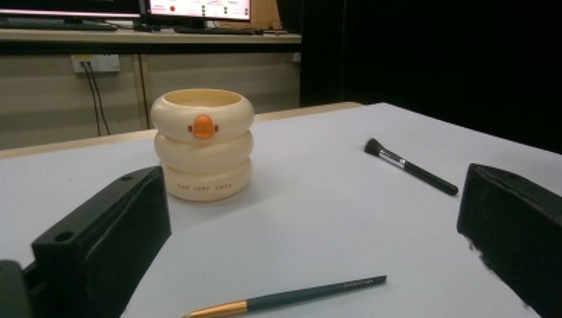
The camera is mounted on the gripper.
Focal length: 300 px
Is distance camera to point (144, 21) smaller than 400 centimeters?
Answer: Yes
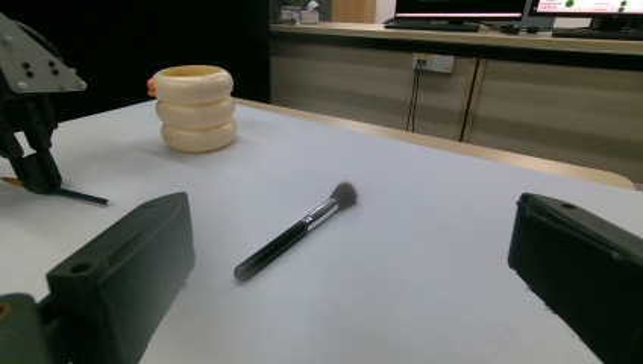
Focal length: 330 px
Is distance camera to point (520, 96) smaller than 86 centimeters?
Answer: No
